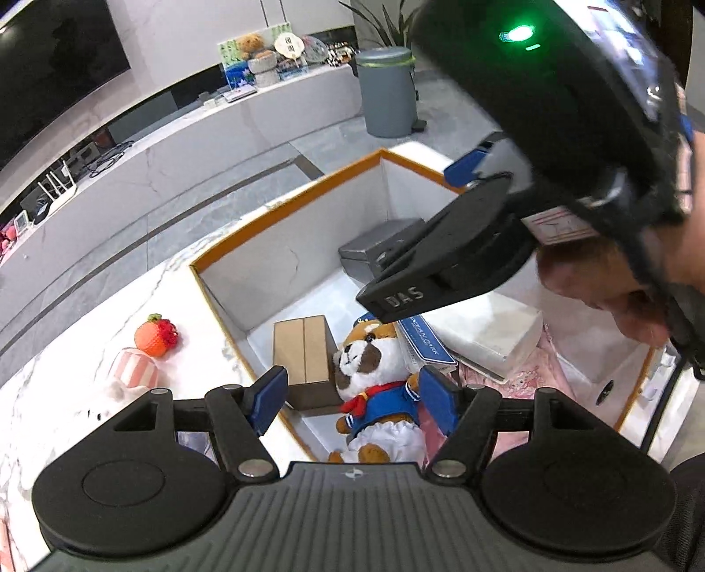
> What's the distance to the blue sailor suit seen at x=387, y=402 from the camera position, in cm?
18.9cm
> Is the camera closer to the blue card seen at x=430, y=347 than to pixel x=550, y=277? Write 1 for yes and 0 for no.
0
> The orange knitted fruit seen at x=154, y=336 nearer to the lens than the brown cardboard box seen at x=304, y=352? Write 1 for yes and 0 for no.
0
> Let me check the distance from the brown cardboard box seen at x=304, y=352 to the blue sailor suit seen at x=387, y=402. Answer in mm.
78mm
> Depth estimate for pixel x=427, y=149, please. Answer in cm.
51.2cm
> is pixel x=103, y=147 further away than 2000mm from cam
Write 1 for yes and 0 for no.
0
